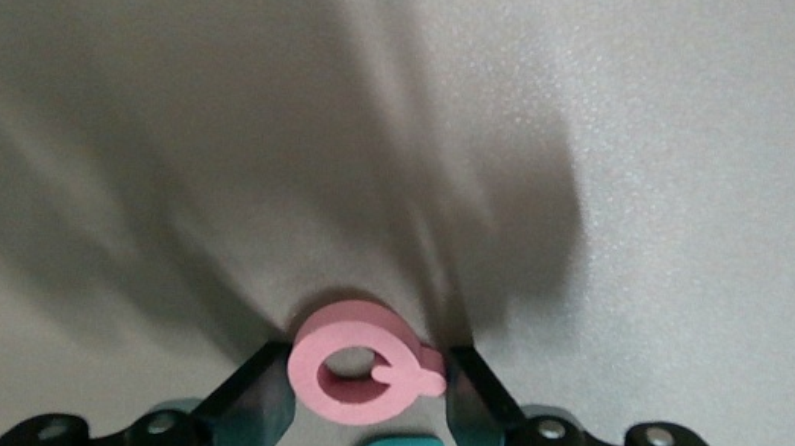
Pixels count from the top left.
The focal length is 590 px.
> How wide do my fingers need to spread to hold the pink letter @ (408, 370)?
Probably around 3.2 cm.
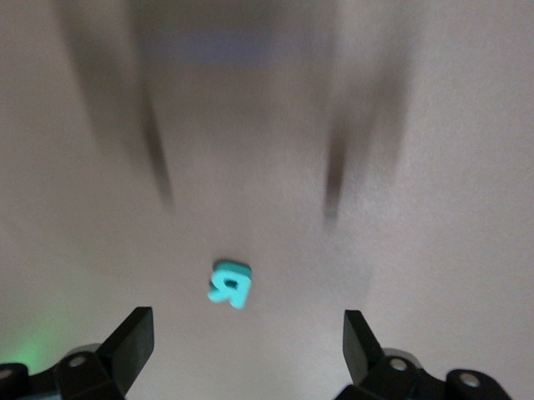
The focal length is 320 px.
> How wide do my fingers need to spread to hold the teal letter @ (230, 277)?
Probably around 2.6 cm.
